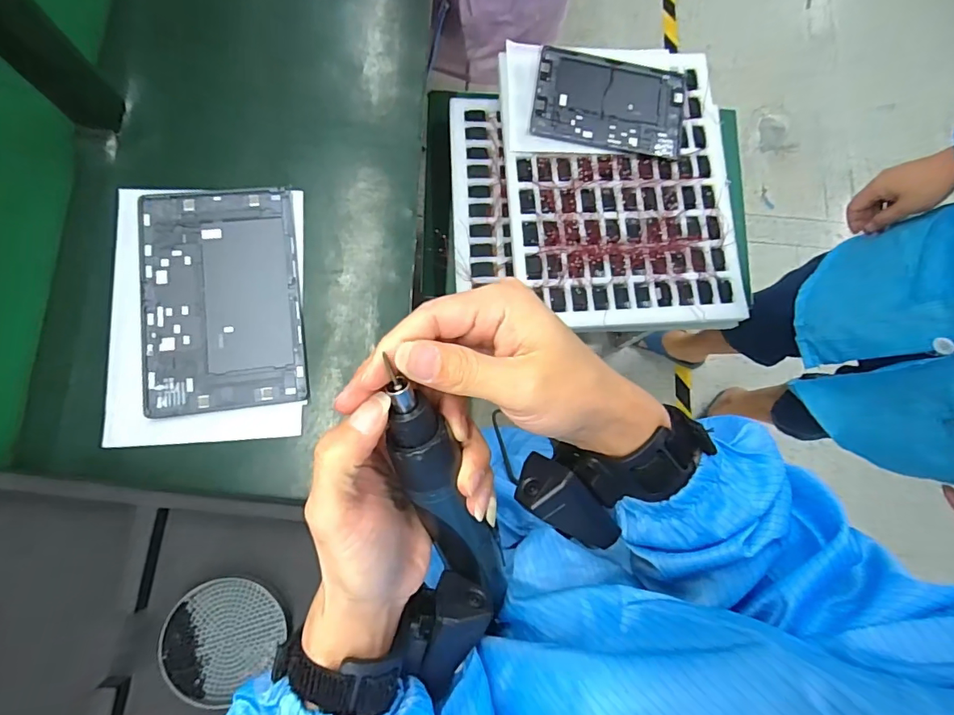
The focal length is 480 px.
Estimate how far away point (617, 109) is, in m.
0.813
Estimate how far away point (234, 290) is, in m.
0.536
